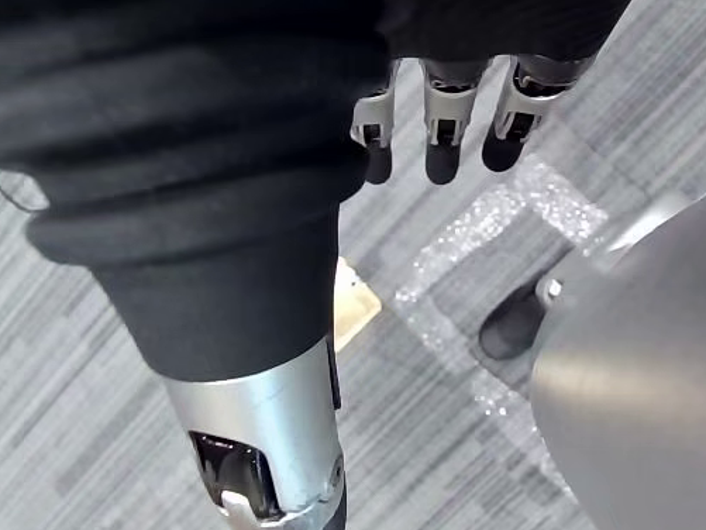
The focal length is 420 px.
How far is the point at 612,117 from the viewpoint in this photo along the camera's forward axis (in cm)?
55.1

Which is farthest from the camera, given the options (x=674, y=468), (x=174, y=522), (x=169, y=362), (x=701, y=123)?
(x=174, y=522)

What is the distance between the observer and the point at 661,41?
54.1 cm

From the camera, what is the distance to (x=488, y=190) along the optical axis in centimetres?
59.1

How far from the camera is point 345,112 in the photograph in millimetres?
62

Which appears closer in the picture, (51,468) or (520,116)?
(520,116)

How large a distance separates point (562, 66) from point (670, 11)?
0.63 meters

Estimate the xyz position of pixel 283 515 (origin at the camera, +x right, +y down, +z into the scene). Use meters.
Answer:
(-0.013, 0.046, 0.079)

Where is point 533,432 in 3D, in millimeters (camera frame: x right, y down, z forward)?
(242, 224, 561)

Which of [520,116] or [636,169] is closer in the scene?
[520,116]

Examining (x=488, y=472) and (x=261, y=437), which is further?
(x=488, y=472)

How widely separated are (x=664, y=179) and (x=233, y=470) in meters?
0.64

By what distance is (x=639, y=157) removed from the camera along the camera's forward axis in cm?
54.1

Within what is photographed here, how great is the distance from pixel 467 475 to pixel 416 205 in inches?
15.14

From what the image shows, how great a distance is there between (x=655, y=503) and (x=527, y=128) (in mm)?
131

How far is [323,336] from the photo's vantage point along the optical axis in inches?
2.77

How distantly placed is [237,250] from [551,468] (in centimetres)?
62.7

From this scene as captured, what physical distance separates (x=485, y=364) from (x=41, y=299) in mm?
783

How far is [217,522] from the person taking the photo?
0.66 metres

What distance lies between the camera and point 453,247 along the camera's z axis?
60.2 cm

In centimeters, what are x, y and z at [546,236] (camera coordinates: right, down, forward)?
(26.2, -4.0, 57.1)

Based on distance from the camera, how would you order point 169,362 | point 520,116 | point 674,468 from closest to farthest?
point 169,362 → point 674,468 → point 520,116

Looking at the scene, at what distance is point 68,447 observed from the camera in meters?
0.75
